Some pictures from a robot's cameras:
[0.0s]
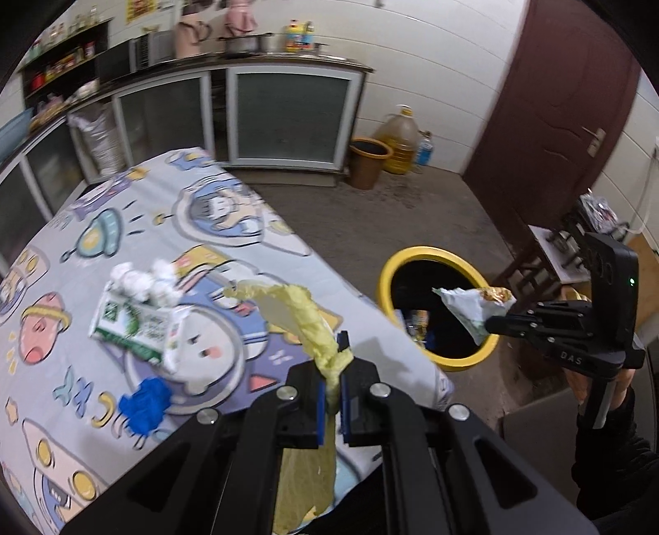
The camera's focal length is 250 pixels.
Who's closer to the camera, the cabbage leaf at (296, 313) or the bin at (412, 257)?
The cabbage leaf.

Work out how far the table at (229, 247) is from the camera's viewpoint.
0.388 meters.

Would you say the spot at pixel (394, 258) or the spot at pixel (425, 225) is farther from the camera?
The spot at pixel (425, 225).

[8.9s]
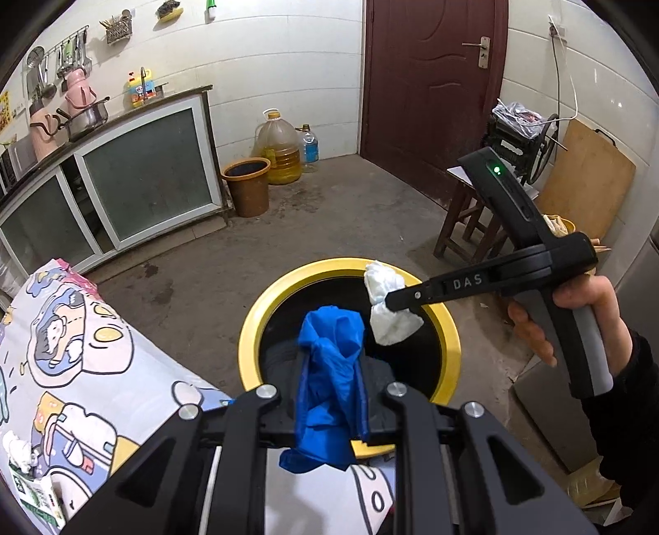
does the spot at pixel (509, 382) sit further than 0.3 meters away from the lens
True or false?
True.

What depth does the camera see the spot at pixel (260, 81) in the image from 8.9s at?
1.264 meters.

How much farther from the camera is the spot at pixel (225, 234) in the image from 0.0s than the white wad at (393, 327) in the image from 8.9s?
0.171 meters.

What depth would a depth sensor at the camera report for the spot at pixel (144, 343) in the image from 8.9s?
0.281 meters.

